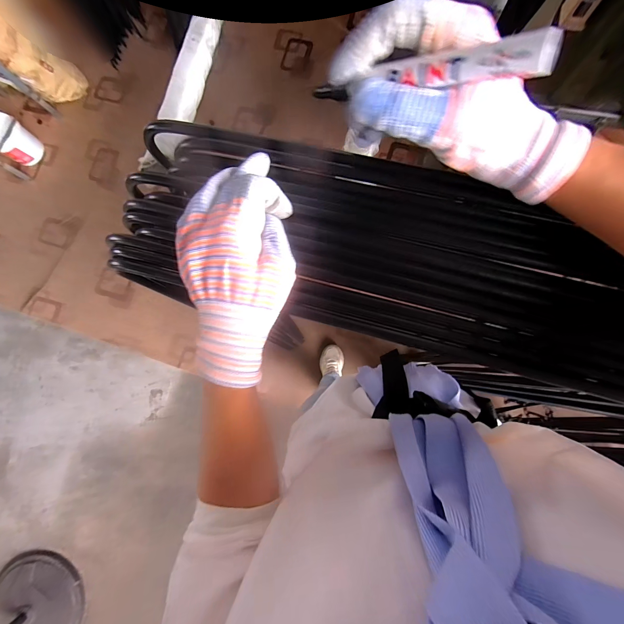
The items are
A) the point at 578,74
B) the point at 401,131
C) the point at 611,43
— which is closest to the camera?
the point at 401,131

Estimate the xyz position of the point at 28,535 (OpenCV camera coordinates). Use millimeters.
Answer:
(-1312, 1034, 1316)

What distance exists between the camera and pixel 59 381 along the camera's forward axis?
4.701 feet

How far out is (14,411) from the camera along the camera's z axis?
1.392 meters

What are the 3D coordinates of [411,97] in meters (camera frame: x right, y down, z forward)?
(0.053, -0.113, 0.150)

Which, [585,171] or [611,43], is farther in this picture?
[611,43]

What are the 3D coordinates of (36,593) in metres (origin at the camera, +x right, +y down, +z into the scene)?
(-1.177, 1.201, 1.212)

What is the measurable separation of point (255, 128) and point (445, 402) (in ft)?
4.802

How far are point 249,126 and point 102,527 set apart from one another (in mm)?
1926

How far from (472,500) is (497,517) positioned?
0.015 metres

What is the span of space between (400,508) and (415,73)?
273mm

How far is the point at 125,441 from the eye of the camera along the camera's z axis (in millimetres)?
1272

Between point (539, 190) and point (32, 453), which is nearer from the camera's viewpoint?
point (539, 190)

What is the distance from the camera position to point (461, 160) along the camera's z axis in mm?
168

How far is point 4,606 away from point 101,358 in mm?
1092

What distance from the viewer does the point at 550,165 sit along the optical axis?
0.161m

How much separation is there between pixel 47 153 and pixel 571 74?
84.18 inches

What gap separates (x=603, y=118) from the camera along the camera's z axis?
62.3 cm

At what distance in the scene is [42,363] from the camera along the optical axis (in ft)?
4.581

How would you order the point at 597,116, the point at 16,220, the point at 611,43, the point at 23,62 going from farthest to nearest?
the point at 16,220
the point at 23,62
the point at 597,116
the point at 611,43

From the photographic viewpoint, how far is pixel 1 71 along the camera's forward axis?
4.044ft

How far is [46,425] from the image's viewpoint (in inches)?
51.58
